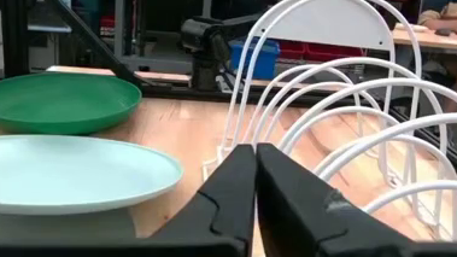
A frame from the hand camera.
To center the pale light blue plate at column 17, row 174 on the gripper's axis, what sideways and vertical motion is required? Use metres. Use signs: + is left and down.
(0.238, 0.190)

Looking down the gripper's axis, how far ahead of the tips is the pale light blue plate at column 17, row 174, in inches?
11.2

